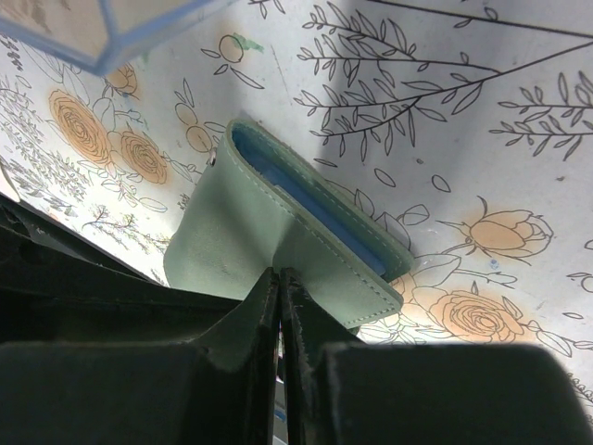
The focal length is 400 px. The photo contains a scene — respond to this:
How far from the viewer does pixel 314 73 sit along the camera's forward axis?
0.347 feet

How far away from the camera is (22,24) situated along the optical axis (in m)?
0.16

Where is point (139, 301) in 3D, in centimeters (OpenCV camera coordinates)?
(-4.9, 2.4, 12.1)

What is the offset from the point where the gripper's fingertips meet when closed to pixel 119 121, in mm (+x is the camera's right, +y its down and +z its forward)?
(-69, -63, 18)

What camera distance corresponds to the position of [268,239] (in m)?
0.14

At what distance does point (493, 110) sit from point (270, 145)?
0.07 metres

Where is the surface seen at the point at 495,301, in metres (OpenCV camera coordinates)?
(0.061, 0.024, 0.124)

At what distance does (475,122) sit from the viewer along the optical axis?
9.3 cm

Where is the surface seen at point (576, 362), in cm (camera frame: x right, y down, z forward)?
(8.5, 4.3, 12.3)

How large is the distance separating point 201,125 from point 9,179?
0.24 metres

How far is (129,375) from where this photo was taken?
32mm

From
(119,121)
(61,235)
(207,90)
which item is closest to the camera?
(207,90)

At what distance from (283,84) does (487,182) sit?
0.06 m

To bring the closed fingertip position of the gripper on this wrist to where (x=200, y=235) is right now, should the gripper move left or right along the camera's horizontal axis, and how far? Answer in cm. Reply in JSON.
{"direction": "left", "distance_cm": 3.4}

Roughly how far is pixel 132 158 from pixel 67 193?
10.0cm

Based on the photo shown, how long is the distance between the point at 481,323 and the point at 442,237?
1.45 inches

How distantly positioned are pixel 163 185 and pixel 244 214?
62mm

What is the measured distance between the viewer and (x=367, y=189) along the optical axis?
12.2 cm

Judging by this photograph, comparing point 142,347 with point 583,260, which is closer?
point 142,347

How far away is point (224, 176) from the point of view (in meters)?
0.13

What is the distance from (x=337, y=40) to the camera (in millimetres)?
97

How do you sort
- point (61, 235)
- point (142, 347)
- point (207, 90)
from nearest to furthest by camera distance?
point (142, 347) < point (207, 90) < point (61, 235)

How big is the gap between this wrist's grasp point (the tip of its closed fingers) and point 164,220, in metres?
0.09

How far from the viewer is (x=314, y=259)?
133mm

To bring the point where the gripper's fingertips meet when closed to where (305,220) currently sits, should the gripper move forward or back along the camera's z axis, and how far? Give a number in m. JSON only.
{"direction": "back", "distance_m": 0.022}

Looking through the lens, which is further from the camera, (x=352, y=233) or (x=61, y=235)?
(x=61, y=235)
